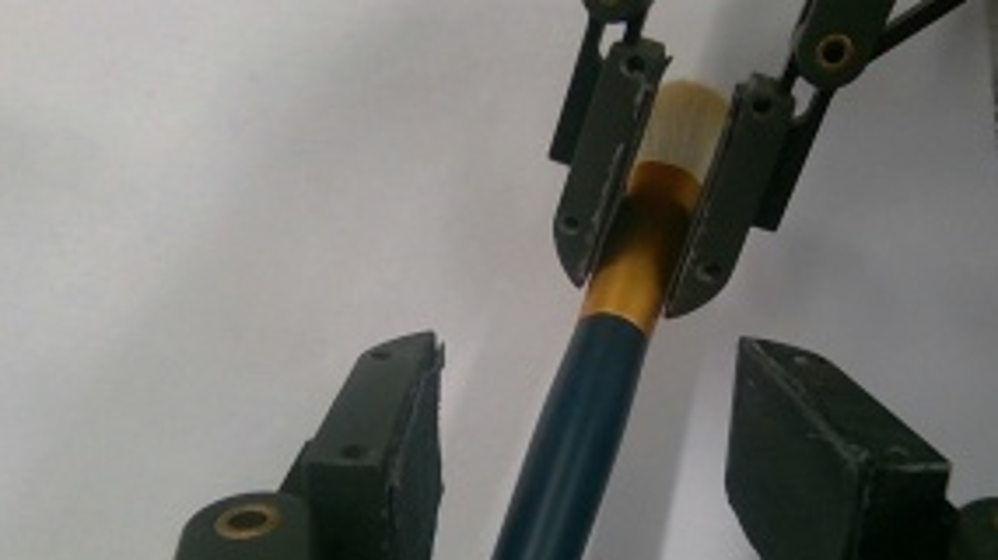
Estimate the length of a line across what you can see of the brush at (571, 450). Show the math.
Physical size: about 1.1 cm
Edge pixels: (532, 437), (611, 464)
Size in pixels = sqrt((611 - 532)^2 + (464 - 437)^2) = 83 px
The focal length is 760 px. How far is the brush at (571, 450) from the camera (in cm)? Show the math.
Distance from the camera = focal length * physical size / size in pixels = 760 * 1.1 / 83 = 10.1 cm
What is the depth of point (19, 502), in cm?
15.5
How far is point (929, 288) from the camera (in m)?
0.18
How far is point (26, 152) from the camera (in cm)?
20.6
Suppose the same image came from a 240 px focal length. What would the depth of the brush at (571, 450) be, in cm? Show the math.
Distance from the camera = focal length * physical size / size in pixels = 240 * 1.1 / 83 = 3.2 cm
